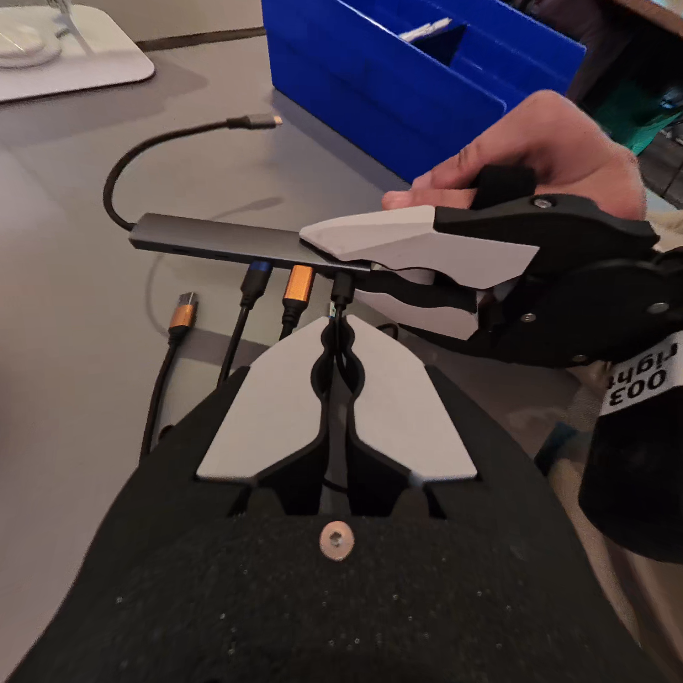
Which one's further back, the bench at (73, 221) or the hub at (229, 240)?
The bench.
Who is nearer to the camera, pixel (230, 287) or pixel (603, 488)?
Pixel (603, 488).
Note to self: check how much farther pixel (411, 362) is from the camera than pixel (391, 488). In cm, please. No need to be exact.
Approximately 3 cm.
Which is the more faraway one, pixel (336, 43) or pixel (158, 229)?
Pixel (336, 43).
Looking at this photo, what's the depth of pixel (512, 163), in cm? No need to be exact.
Approximately 12 cm.
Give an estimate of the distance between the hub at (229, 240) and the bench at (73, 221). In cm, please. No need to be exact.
Approximately 18 cm.
